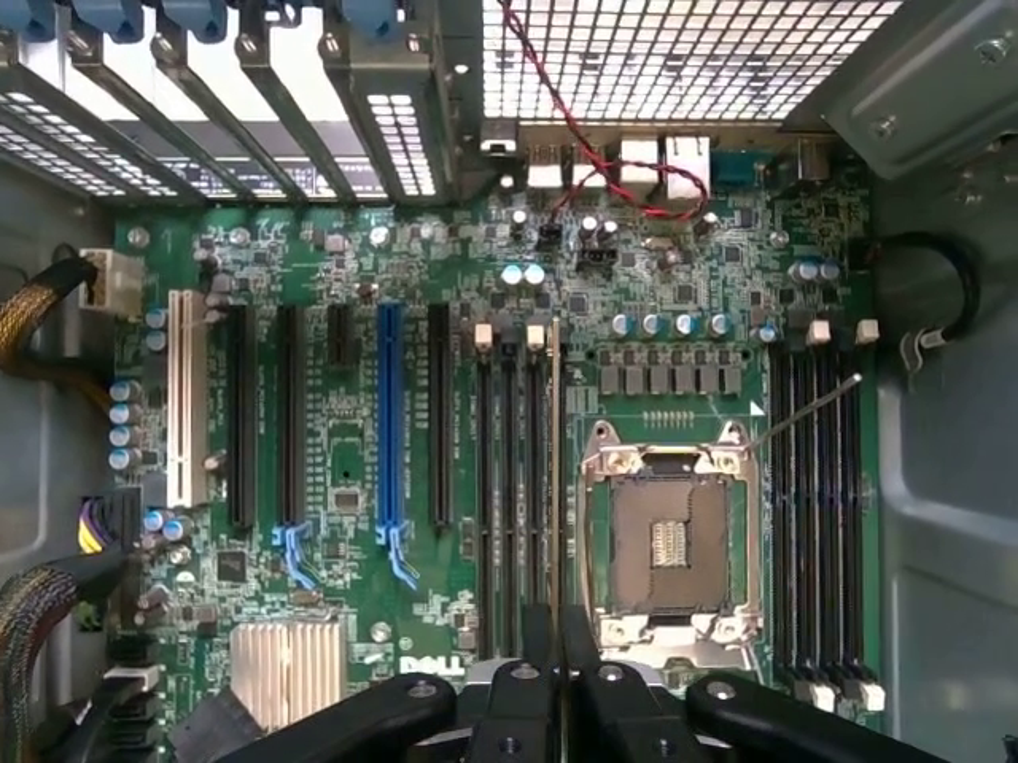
Width across the CPU socket near (x=668, y=542), please. In millimetres, please.
=> approx. 79 mm
